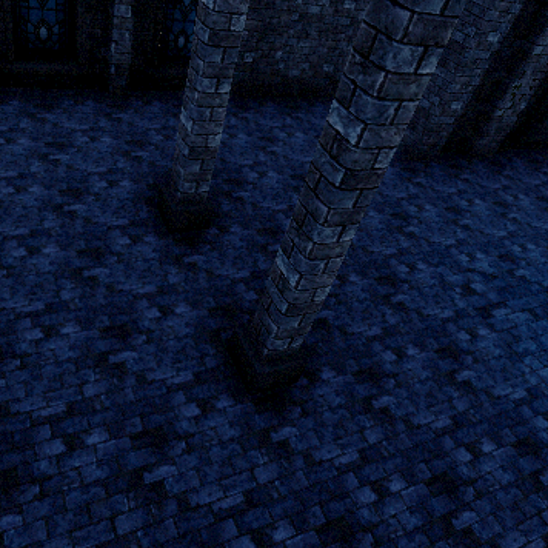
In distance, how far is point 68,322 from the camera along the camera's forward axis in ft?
19.8

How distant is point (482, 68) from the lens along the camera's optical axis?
10.8 m

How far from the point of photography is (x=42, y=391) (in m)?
5.28

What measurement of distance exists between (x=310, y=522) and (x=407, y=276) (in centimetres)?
467

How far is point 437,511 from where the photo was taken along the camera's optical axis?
18.7 feet

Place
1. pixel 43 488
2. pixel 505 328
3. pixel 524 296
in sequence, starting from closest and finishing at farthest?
pixel 43 488
pixel 505 328
pixel 524 296

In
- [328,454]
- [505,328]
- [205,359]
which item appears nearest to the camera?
[328,454]

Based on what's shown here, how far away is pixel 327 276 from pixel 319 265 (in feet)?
0.79

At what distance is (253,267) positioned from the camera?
7.74 meters

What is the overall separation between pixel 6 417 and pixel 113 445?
1.15m

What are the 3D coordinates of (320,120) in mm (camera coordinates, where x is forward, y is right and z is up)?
(12393, 1121, 3861)

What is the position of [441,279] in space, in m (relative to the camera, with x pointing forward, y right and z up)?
(8.85, 2.82, -0.07)

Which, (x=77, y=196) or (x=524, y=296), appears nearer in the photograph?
(x=77, y=196)

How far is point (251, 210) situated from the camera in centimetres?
884

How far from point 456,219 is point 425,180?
138cm

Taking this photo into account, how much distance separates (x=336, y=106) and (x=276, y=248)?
432 centimetres

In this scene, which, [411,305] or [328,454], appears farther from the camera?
[411,305]

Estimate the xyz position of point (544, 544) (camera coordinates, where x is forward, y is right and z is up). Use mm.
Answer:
(5803, 2883, -2913)

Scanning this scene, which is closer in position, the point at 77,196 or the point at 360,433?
the point at 360,433

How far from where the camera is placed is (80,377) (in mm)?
5538

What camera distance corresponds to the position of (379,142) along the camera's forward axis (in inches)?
158

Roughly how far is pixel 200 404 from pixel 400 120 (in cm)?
376

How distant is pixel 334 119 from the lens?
4.08 meters
